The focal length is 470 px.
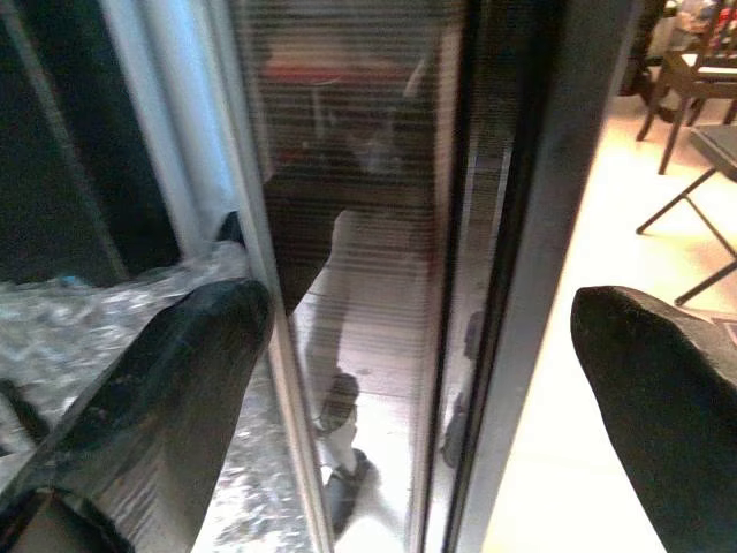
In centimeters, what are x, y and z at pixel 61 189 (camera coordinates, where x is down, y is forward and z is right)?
(-1.6, 8.7, -5.8)

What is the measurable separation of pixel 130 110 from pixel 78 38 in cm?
1.3

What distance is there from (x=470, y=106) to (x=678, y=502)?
0.221 ft

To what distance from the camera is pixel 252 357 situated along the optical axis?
94mm

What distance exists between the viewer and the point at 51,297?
0.10 meters

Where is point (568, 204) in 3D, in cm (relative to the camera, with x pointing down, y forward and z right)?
(-1.2, 8.0, 3.5)

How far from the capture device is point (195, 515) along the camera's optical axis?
0.07 metres

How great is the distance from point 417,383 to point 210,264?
0.06 meters

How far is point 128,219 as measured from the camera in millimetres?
92

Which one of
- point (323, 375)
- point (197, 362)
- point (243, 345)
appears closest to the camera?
point (197, 362)

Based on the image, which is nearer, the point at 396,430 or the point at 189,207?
the point at 189,207

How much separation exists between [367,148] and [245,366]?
0.156 ft

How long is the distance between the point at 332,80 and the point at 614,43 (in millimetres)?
42

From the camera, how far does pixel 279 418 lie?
135 mm

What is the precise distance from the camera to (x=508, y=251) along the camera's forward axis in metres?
0.09

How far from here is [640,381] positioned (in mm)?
76

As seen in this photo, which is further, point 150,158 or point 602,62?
point 150,158

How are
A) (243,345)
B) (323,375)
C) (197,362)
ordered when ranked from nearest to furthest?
(197,362) → (243,345) → (323,375)

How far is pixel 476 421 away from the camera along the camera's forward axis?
13.1cm

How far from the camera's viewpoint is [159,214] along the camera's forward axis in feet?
0.31

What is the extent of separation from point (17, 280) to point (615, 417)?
0.12m

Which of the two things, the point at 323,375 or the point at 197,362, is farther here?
the point at 323,375

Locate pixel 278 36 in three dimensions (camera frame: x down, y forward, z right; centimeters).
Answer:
(-3.7, 7.2, -1.4)
